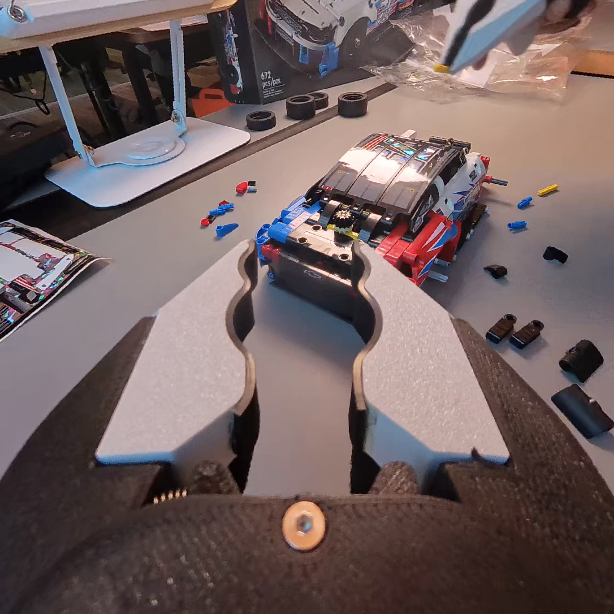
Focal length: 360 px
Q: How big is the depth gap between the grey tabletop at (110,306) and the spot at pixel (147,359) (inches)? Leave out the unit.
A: 7.5
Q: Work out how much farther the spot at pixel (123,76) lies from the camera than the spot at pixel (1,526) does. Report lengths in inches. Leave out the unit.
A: 115.1
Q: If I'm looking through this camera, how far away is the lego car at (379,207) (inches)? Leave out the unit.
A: 9.3
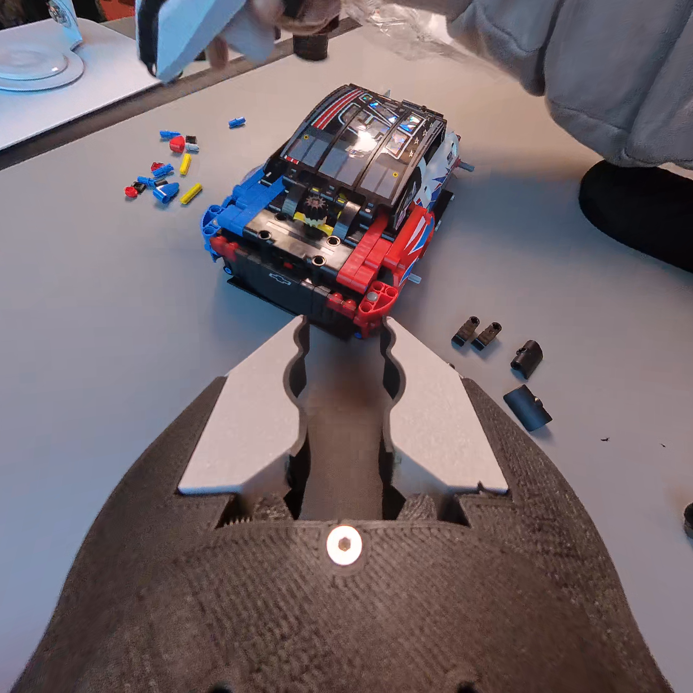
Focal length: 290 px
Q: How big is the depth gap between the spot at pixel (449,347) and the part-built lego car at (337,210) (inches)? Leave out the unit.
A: 1.1
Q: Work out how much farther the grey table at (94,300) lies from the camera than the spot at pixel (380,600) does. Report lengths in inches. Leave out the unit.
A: 5.1
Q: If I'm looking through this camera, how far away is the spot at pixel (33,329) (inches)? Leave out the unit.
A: 6.3
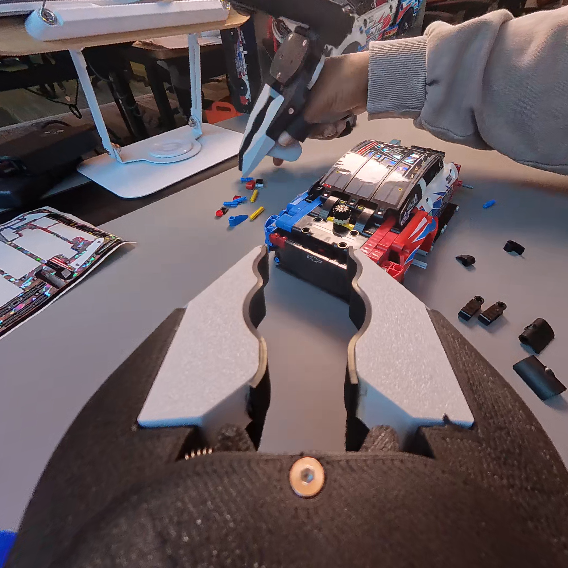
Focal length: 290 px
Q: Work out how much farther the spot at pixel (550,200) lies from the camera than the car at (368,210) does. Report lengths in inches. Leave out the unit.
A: 3.1
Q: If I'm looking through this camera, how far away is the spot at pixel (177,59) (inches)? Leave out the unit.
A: 63.7
